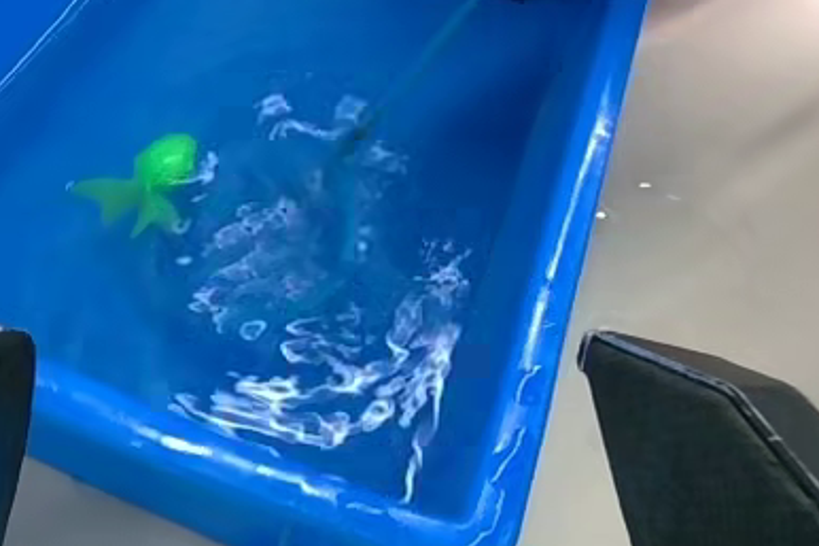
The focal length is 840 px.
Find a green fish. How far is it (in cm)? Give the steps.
Location: (166, 166)
Endpoints: (102, 218), (194, 169)
Size in pixels = √((194 - 102)² + (218 - 169)²) = 104 px
Actual size ≈ 3.1 cm
Distance = focal length · actual size / size in pixels = 840 · 3.1 / 104 = 25.0 cm
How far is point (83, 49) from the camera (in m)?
0.286
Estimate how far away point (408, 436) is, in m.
0.214
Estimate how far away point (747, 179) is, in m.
0.307
